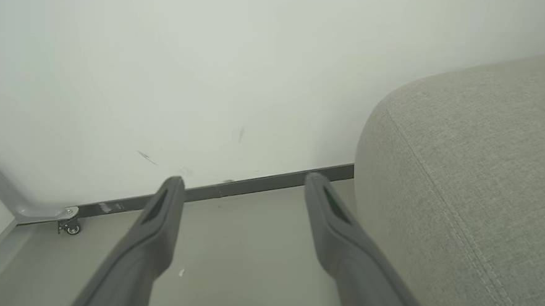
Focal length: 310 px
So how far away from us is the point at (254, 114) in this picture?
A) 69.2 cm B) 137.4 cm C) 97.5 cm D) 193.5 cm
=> A
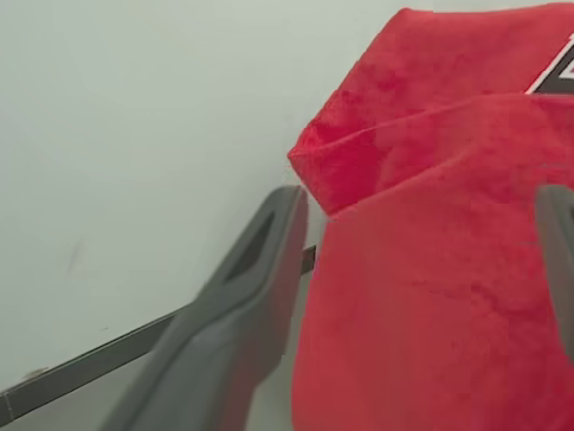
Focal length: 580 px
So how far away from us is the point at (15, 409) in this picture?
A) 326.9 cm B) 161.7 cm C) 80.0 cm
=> C
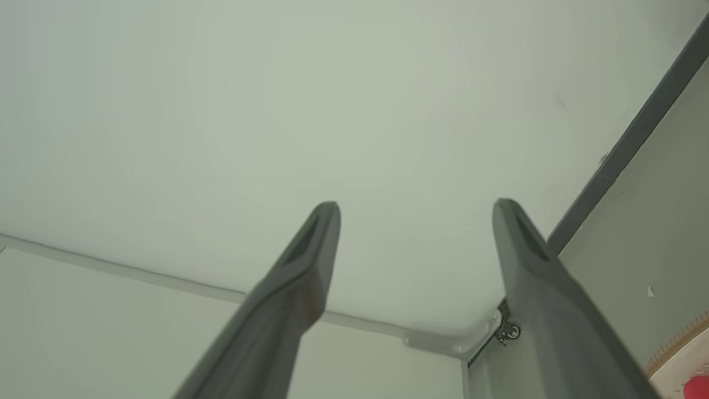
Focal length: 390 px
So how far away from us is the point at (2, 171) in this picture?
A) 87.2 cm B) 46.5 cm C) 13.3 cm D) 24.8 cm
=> A
